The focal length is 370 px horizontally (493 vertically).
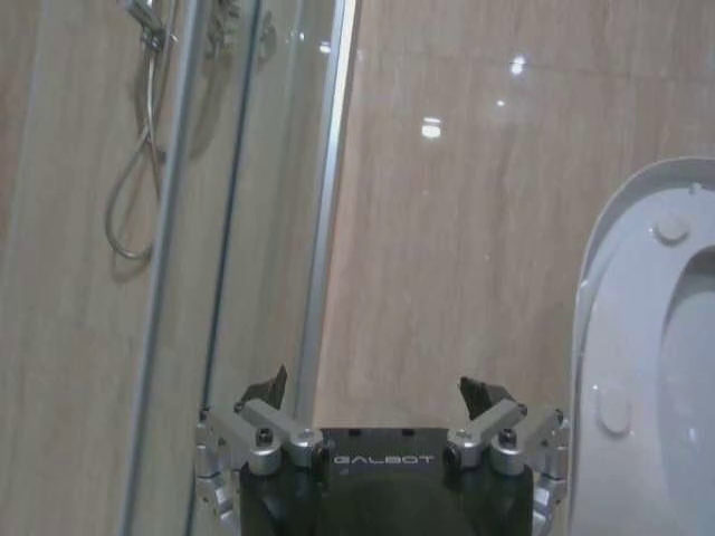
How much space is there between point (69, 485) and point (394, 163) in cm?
93.9

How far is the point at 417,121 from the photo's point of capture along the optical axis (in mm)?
797

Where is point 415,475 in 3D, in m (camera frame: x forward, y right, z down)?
(0.114, 0.017, 0.047)

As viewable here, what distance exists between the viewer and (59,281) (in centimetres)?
94.7

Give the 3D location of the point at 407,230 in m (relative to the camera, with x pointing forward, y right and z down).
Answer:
(0.780, 0.099, -0.071)

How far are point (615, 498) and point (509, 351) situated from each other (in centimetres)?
34.5

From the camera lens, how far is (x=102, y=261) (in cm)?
92.7

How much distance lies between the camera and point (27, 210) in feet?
3.248

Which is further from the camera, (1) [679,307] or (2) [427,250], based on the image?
(2) [427,250]

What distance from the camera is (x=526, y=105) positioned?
75.9 centimetres

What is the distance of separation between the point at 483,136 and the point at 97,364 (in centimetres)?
99.0

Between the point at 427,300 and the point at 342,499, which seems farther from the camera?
the point at 427,300

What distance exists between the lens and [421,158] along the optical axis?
0.789 m

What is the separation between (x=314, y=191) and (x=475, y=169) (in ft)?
1.121

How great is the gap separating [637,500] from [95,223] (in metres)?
1.165

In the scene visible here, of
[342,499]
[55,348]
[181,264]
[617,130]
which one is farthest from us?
[55,348]

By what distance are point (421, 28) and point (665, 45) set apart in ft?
1.585

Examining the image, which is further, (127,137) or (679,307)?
(127,137)

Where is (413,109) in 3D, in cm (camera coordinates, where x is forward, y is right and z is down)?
(80.0, 11.7, -27.3)

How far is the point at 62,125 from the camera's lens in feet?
3.265

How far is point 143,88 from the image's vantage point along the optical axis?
940 millimetres

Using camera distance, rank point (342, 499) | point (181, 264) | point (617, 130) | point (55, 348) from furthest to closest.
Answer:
1. point (55, 348)
2. point (617, 130)
3. point (181, 264)
4. point (342, 499)

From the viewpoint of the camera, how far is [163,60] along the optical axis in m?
0.921
